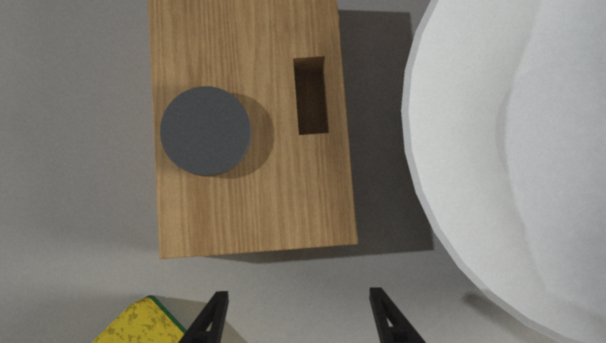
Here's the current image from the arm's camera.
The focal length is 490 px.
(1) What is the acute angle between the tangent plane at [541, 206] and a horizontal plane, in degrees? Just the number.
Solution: 4
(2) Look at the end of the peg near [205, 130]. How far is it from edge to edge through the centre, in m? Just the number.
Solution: 0.04
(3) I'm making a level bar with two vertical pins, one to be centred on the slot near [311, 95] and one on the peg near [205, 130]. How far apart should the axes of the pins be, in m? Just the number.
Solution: 0.05
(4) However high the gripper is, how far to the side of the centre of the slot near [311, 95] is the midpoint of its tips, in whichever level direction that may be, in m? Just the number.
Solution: 0.08
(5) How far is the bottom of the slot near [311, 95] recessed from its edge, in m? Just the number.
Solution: 0.03
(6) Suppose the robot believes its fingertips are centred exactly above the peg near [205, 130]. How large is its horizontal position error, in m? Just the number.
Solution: 0.07
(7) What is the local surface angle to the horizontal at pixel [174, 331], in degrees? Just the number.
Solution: 89
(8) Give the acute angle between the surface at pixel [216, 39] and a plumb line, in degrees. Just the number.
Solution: 90
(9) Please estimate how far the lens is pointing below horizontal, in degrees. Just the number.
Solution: 84
